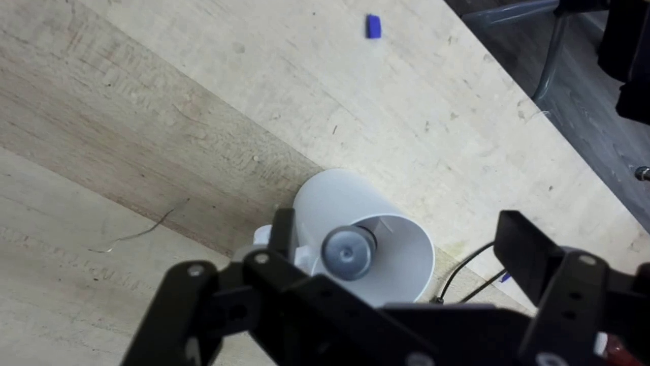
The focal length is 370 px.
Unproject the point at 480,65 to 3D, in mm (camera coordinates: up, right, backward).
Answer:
(84, 109, -264)

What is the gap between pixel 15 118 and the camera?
205 mm

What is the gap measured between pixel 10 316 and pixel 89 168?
118 millimetres

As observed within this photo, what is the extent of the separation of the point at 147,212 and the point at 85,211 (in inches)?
1.39

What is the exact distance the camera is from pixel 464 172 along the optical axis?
295 mm

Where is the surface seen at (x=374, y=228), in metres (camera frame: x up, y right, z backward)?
(-0.031, 0.033, -0.259)

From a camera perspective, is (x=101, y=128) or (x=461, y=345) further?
(x=101, y=128)

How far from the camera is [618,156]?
1533 mm

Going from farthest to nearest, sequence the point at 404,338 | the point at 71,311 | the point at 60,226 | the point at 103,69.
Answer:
the point at 71,311 → the point at 60,226 → the point at 103,69 → the point at 404,338

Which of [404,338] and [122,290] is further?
[122,290]

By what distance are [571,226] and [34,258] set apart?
1.402 feet

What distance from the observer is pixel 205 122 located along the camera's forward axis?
23.2 cm

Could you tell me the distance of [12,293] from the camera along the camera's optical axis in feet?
0.787

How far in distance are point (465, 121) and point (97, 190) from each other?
0.255m

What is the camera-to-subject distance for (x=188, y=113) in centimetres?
22.7

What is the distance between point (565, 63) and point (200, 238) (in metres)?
1.455

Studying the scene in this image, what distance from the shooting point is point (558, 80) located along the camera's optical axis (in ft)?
4.328

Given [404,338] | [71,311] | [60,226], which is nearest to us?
[404,338]

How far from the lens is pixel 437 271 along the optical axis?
1.070ft

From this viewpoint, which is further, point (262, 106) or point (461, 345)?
point (262, 106)

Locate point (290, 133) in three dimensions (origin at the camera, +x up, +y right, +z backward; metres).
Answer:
(0.033, -0.024, -0.247)

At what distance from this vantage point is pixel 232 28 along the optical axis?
0.709 feet

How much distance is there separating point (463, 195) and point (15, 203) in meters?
0.306
